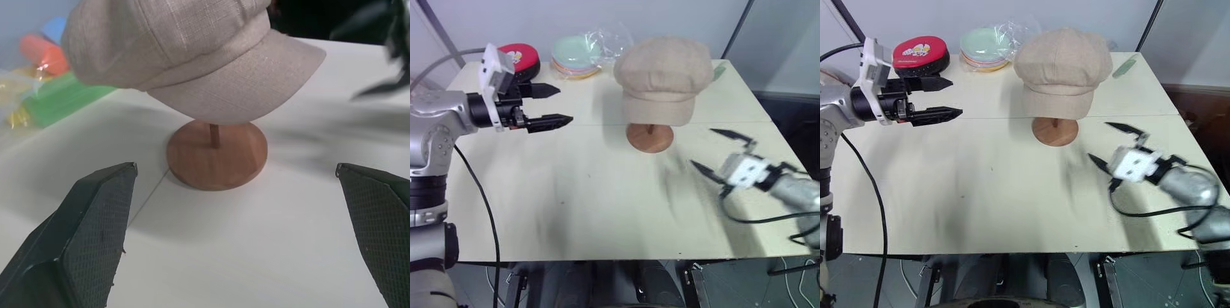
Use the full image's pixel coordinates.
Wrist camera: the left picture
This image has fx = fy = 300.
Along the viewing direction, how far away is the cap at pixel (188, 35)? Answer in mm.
196 millimeters
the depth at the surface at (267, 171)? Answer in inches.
14.0 inches
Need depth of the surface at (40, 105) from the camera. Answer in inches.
18.4 inches
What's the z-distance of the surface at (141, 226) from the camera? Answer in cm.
31.0 centimeters
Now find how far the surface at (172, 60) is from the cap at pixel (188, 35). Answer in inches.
0.8 inches
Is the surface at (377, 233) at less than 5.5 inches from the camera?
yes
